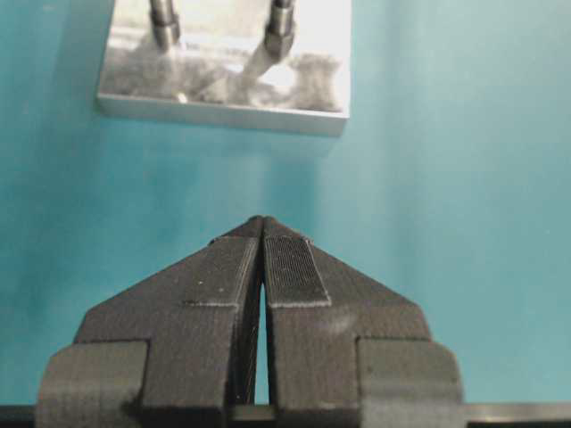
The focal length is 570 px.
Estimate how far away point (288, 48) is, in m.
0.34
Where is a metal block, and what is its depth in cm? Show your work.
Location: (219, 76)
Endpoints: (103, 65), (349, 67)
Span in pixels = √((349 − 103)² + (67 − 65)²) = 246 px
Actual span ≈ 14.9 cm
Distance = focal length × actual span / span in pixels = 570 × 14.9 / 246 = 34.5 cm
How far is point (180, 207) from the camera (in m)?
0.33
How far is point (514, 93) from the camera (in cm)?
37.5
